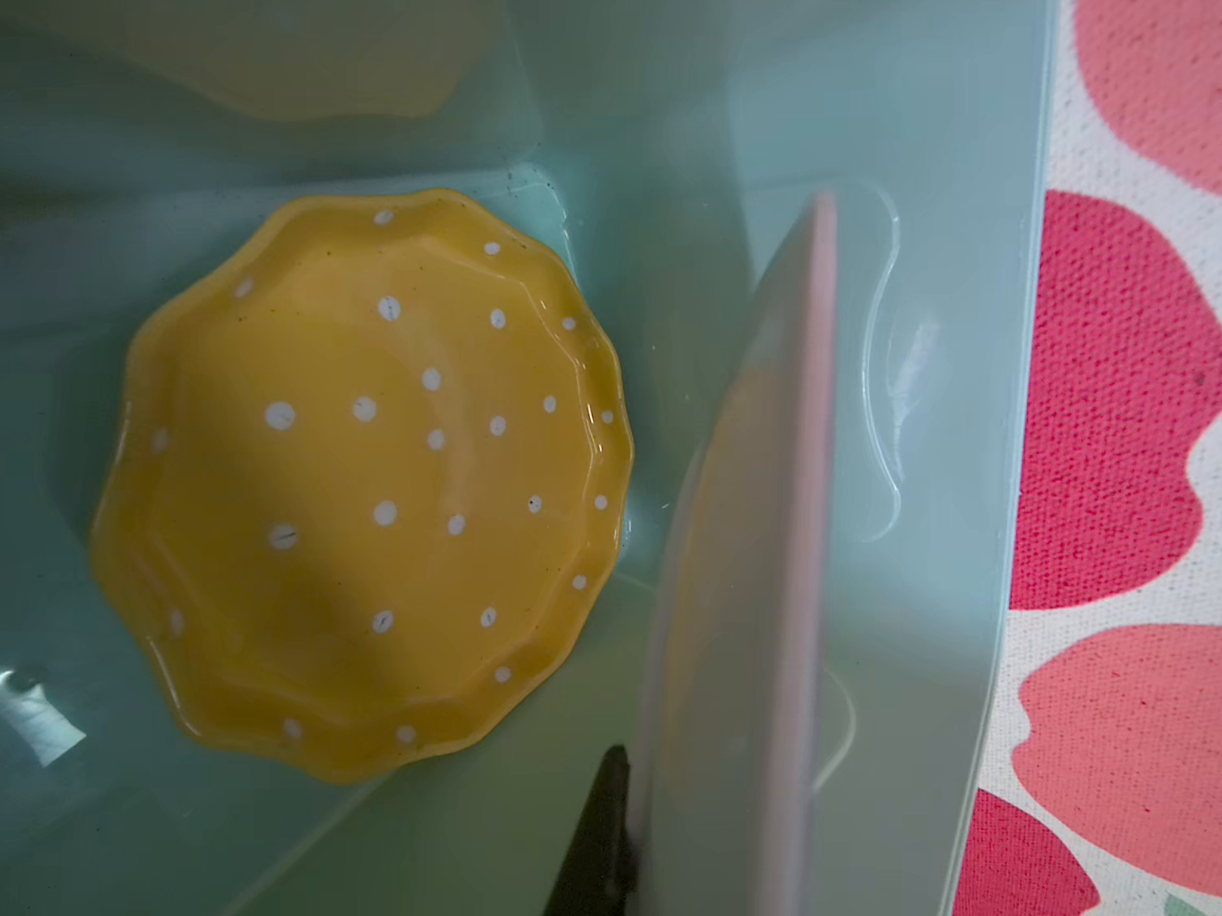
Q: would the yellow dotted plate be more than 11 cm across
(Y/N)
A: Y
Q: What's the camera's distance to the yellow dotted plate in centimeters? Leave out the unit.
A: 18.8
